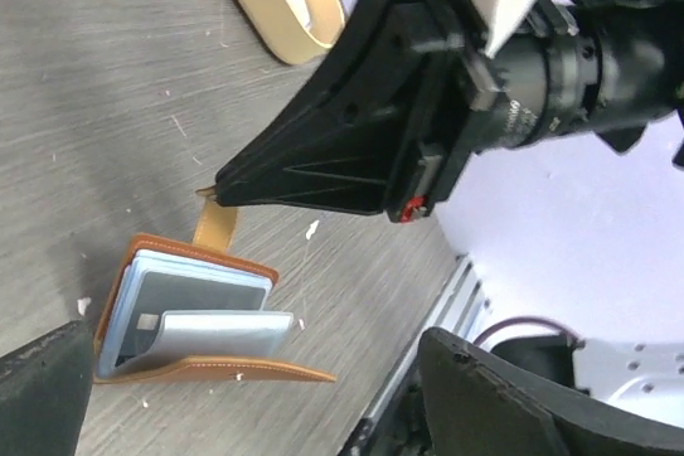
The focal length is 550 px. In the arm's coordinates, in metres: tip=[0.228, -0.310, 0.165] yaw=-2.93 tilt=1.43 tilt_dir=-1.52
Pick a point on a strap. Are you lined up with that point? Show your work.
Strap: pixel (214, 224)
Going straight down, the gripper lands at: (8, 418)
Error right in the picture ≈ 0.059 m
Error up in the picture ≈ 0.101 m
Picture right, in the arm's axes = (cos(yaw), sin(yaw)) = (cos(-2.93), sin(-2.93)) = (-0.978, -0.210)
Picture up, in the arm's axes = (-sin(yaw), cos(yaw)) = (0.210, -0.978)
Move = error right × picture right + error up × picture up = 0.059 × (-0.978, -0.210) + 0.101 × (0.210, -0.978) = (-0.036, -0.111) m
Target = tip + move = (0.228, -0.310) + (-0.036, -0.111) = (0.192, -0.421) m
Length of the move = √((-0.036)² + (-0.111)²) = 0.117 m
Lined up (within 0.02 m)? 0.117 ≥ 0.02, so no
